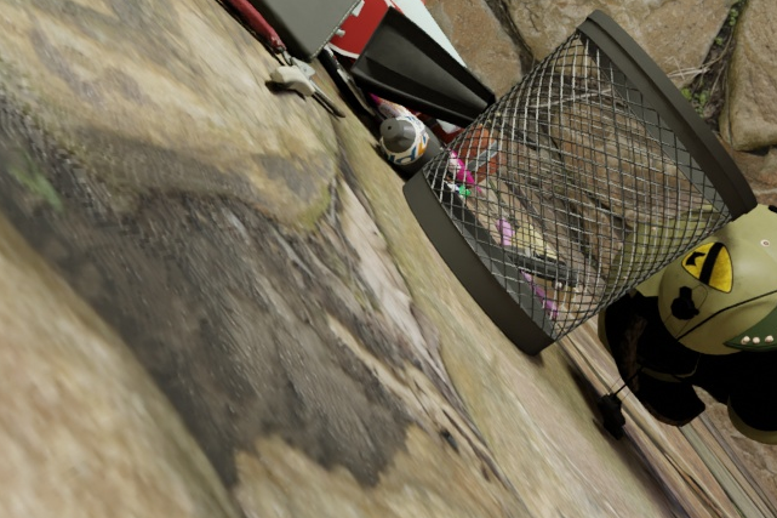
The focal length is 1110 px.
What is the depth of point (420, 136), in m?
1.257
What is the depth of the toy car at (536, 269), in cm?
122.8
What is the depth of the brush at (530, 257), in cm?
136.4
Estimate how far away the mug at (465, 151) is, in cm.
140.5
